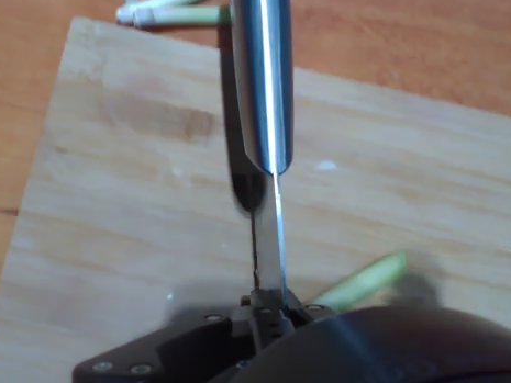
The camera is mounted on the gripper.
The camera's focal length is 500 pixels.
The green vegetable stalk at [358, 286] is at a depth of 0.25 metres.
